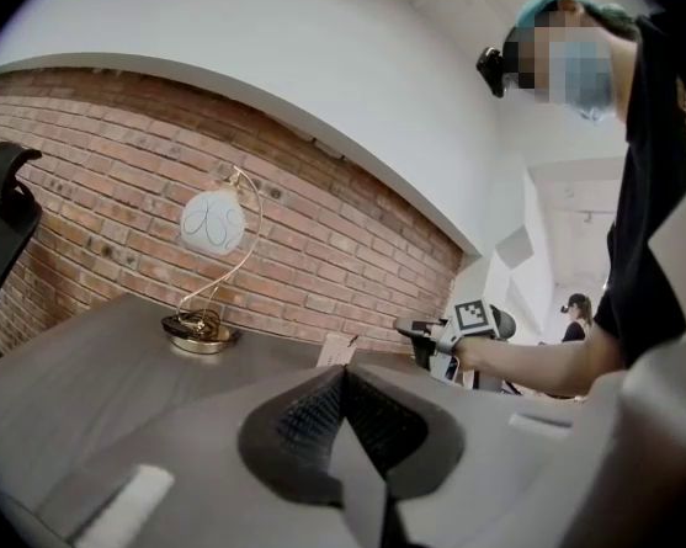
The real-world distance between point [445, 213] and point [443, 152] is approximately 11.7 inches.
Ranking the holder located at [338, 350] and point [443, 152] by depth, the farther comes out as point [443, 152].
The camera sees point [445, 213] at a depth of 28.6 inches.
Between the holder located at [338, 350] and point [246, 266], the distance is 14.6 inches.
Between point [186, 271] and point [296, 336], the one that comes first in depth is point [186, 271].
